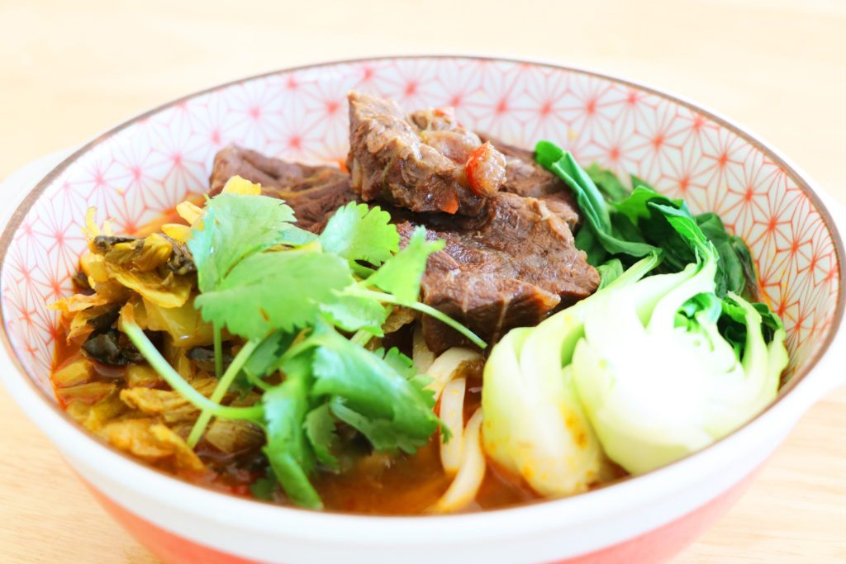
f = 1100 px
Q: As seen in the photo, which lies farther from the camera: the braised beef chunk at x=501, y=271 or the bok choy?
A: The braised beef chunk.
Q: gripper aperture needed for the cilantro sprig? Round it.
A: 6 cm.
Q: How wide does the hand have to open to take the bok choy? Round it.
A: 7 cm.
